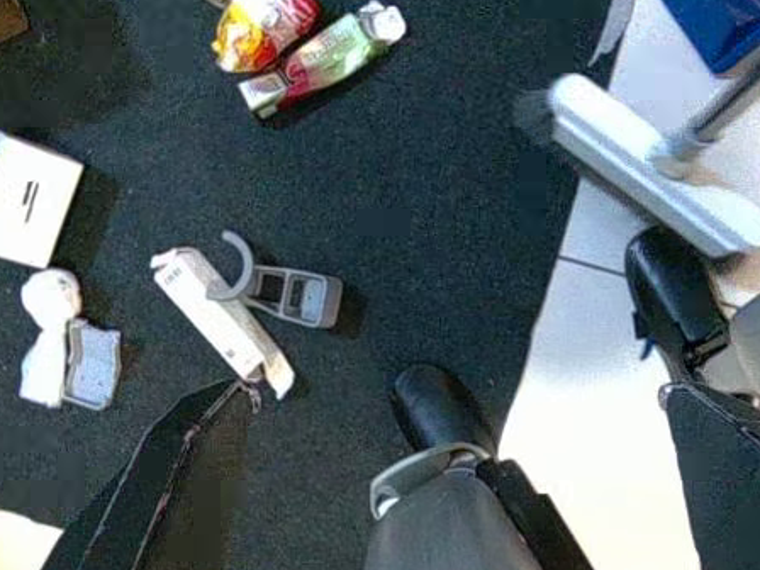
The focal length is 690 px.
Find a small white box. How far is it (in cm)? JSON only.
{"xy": [26, 199], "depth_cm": 60.1}
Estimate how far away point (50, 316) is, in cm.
63.5
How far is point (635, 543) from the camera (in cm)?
66.5
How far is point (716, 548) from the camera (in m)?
0.092
